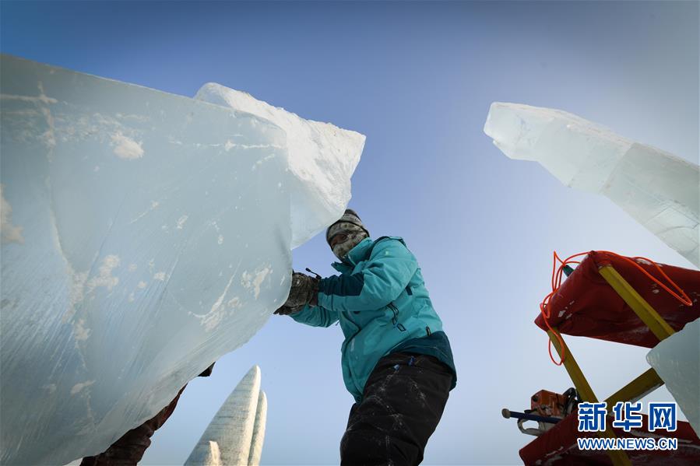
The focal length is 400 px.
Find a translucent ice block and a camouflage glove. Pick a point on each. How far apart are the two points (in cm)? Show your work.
Translucent ice block: at (305, 159), depth ≈ 149.9 cm
Camouflage glove: at (300, 293), depth ≈ 164.2 cm
Gap across the image ≈ 52.6 cm
Depth gap = 164.2 - 149.9 = 14.3 cm
Straight-line distance = sqrt(gap across the image^2 + depth gap^2) = sqrt(52.6^2 + 14.3^2) = 54.5 cm
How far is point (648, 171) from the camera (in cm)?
170.3
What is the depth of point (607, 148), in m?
1.822
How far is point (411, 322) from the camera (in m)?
1.560
